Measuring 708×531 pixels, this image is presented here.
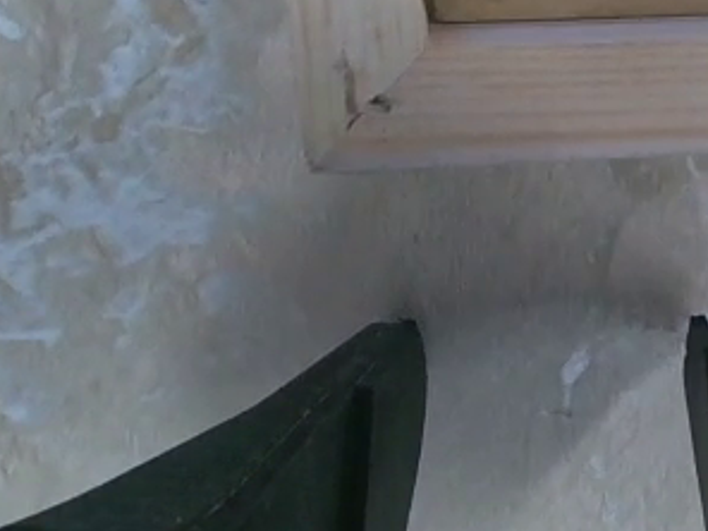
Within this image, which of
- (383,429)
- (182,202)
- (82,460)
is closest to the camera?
(383,429)

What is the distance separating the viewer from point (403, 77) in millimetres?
121

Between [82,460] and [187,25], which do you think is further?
[82,460]

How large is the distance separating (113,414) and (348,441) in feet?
0.20

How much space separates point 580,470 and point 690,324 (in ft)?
0.10

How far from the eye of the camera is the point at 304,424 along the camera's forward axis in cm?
10.5

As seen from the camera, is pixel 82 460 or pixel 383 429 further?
pixel 82 460

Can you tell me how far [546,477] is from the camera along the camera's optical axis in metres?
0.17

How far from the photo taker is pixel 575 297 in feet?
0.50

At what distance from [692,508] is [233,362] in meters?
0.08

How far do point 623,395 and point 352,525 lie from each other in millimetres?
62

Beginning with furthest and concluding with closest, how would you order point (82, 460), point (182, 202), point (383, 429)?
point (82, 460) > point (182, 202) > point (383, 429)

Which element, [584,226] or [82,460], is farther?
[82,460]

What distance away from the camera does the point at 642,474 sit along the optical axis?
0.544 ft

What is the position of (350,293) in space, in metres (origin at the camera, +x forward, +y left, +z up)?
(0.153, 0.000, -0.004)

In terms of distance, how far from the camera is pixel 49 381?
16.1 cm

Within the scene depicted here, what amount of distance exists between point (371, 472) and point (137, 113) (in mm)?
56

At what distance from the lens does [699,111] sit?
0.12m

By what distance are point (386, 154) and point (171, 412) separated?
5.8 centimetres

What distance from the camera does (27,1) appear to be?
13.6 cm

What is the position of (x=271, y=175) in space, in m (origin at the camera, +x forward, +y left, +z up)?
(0.145, 0.010, 0.012)

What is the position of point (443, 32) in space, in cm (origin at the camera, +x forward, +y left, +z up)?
(12.2, -1.1, 2.8)

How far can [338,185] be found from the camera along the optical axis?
0.476ft
